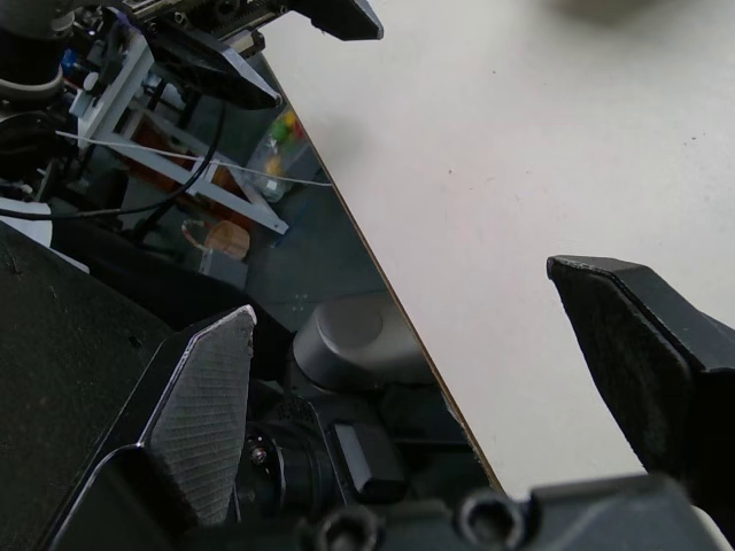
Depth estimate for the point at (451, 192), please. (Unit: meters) roughly 0.229 meters
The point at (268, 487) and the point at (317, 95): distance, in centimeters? roughly 27.0 centimeters
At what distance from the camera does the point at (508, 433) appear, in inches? roughly 6.4 inches
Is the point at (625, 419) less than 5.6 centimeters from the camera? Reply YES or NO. NO
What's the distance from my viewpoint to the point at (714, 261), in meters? roughly 0.148 meters
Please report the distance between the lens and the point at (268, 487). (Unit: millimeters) roughly 279 millimeters
